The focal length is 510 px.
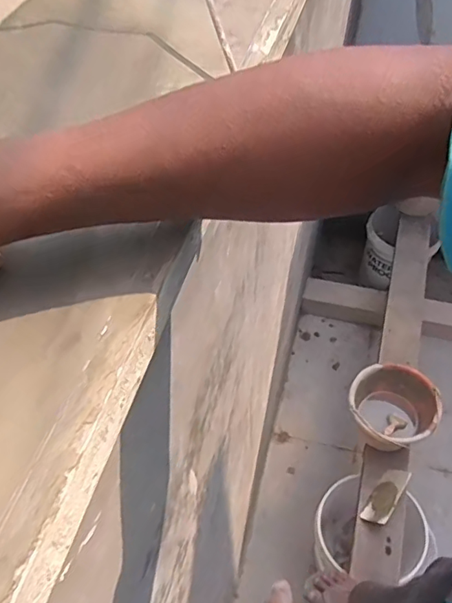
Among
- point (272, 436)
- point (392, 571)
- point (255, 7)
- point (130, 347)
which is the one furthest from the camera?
point (272, 436)

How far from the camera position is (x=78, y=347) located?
245mm

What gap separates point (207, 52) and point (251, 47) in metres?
0.036

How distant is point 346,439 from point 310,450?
0.135 m

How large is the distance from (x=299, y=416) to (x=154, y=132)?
1.698 m

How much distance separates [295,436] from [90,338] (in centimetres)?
163.3

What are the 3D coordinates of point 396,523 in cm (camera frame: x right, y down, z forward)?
(42.5, 55.5, 123.4)

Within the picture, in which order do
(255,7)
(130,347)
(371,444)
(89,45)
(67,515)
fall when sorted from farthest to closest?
(371,444), (255,7), (89,45), (130,347), (67,515)

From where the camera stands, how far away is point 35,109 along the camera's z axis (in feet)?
1.221

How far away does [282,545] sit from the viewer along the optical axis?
152.3 cm

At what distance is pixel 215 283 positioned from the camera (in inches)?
18.41

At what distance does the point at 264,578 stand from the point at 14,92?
147.4 centimetres

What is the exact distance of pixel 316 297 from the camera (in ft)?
6.619

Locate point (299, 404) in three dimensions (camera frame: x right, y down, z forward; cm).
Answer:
(27.0, 38.1, 185.6)

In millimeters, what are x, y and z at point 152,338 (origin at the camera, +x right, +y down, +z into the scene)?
(-38, 20, 269)

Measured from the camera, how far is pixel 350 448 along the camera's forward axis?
174.2 cm

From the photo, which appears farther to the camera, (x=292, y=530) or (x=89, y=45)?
(x=292, y=530)

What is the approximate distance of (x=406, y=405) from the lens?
140.0cm

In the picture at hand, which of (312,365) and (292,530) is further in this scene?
(312,365)

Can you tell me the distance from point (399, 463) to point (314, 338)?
0.763 m

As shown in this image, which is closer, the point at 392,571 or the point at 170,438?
the point at 170,438

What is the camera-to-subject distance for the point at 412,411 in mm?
1401

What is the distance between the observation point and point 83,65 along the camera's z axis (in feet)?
1.342
